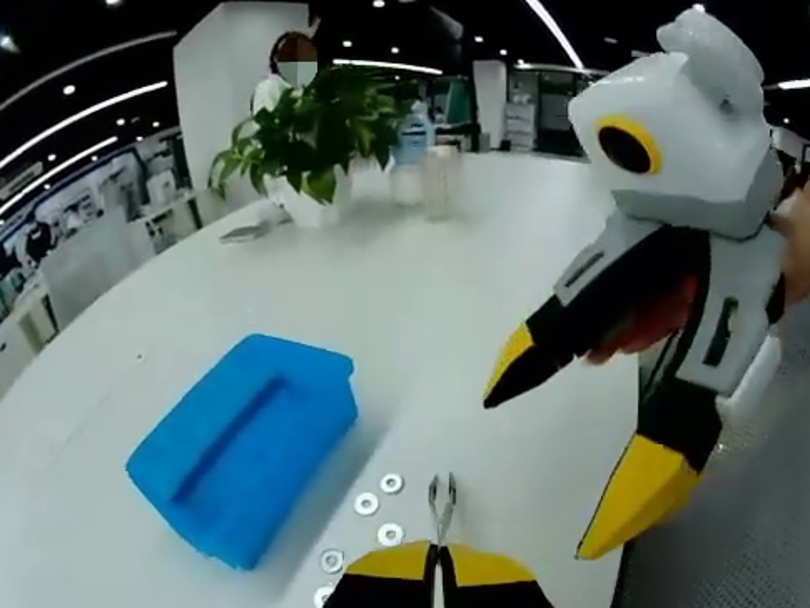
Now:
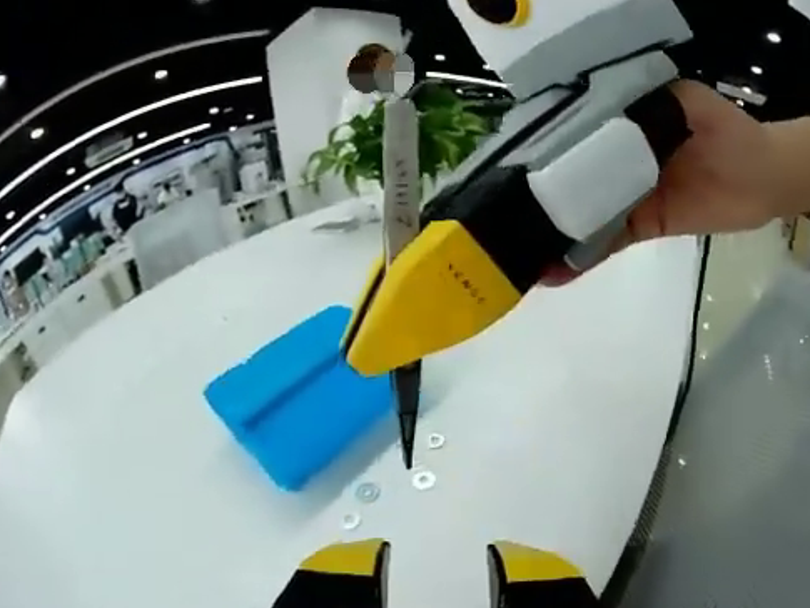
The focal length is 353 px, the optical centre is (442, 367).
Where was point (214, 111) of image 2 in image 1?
[121, 122]
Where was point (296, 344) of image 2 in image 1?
[216, 389]
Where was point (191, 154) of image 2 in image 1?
[98, 171]
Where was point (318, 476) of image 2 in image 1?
[271, 547]
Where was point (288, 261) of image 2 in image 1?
[198, 279]
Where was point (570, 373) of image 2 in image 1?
hidden
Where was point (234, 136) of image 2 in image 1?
[141, 146]
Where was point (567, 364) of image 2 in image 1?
hidden
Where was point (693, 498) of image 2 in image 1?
hidden
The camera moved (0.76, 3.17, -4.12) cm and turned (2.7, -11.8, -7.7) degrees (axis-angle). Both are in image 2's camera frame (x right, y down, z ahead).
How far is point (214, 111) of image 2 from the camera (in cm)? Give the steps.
Match in image 1: (121, 122)
Lens distortion: too large to triangulate
Estimated depth ≈ 295.6 cm
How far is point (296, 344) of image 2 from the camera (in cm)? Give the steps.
Match in image 1: (216, 389)
Lens distortion: too large to triangulate
Estimated depth ≈ 32.5 cm
